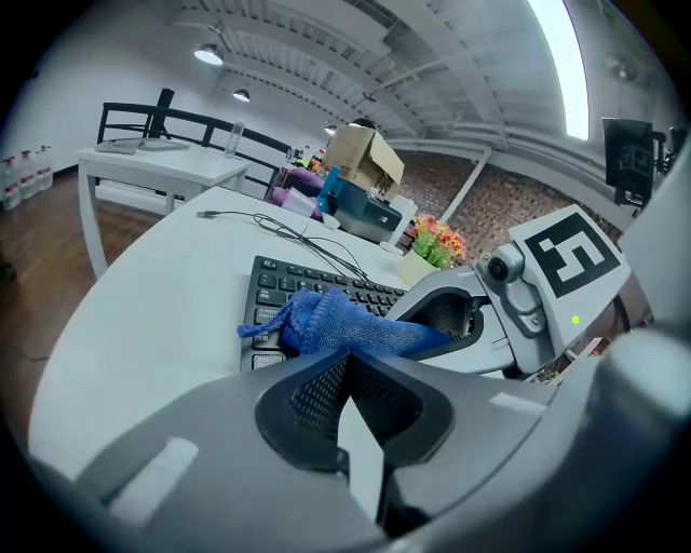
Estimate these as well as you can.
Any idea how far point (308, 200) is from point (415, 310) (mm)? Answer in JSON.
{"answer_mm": 417}

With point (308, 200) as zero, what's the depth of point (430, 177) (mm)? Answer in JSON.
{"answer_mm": 2104}

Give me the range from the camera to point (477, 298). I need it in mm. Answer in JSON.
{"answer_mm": 112}

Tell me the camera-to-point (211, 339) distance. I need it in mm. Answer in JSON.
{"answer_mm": 97}

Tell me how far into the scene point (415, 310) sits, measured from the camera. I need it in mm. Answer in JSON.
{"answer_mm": 135}

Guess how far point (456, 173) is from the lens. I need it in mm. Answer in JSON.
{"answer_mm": 2112}

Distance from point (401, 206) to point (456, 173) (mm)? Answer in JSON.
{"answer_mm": 2440}

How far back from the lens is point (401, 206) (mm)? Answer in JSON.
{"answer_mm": 712}

